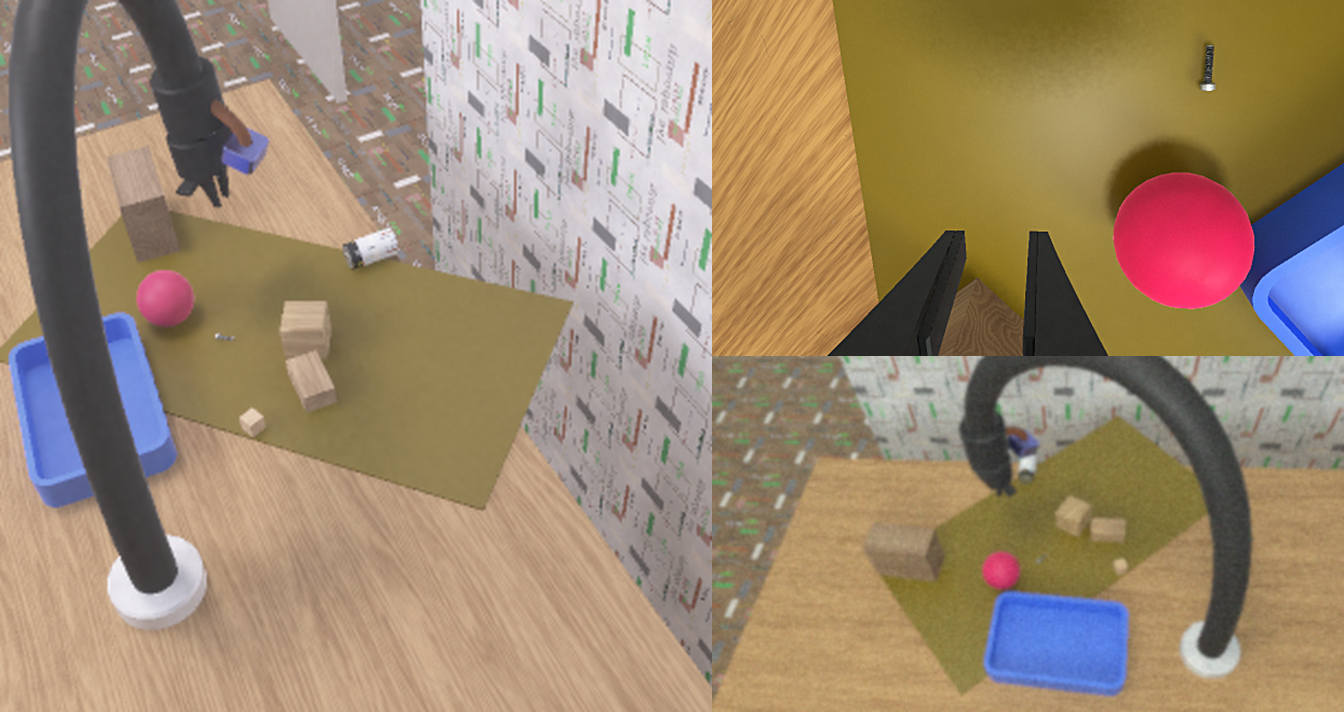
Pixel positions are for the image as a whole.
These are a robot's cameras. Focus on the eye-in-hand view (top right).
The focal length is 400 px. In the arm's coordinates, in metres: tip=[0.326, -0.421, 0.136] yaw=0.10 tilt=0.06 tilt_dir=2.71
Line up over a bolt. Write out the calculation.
Bolt: pixel (1208, 70)
Where the gripper would land: (1038, 107)
Gap right in the image ≈ 0.085 m
Gap up in the image ≈ 0.022 m
Image right, in the arm's axes = (cos(yaw), sin(yaw)) = (cos(0.10), sin(0.10)) = (0.995, 0.100)
Image up, in the arm's axes = (-sin(yaw), cos(yaw)) = (-0.100, 0.995)
Move = gap right * image right + gap up * image up = 0.085 * (0.995, 0.100) + 0.022 * (-0.100, 0.995) = (0.082, 0.030) m
Goal = tip + move = (0.326, -0.421) + (0.082, 0.030) = (0.408, -0.391) m
Distance to move = sqrt(0.082^2 + 0.030^2) = 0.087 m
Lined up to begin with (within 0.02 m)? 0.087 >= 0.02, so no
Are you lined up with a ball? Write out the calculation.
Ball: pixel (1183, 240)
Where the gripper would land: (1038, 107)
Gap right in the image ≈ 0.066 m
Gap up in the image ≈ -0.042 m
Image right, in the arm's axes = (cos(yaw), sin(yaw)) = (cos(0.10), sin(0.10)) = (0.995, 0.100)
Image up, in the arm's axes = (-sin(yaw), cos(yaw)) = (-0.100, 0.995)
Move = gap right * image right + gap up * image up = 0.066 * (0.995, 0.100) + (-0.042) * (-0.100, 0.995) = (0.070, -0.035) m
Goal = tip + move = (0.326, -0.421) + (0.070, -0.035) = (0.396, -0.456) m
Distance to move = sqrt(0.070^2 + (-0.035)^2) = 0.078 m
Lined up (within 0.02 m)? 0.078 >= 0.02, so no
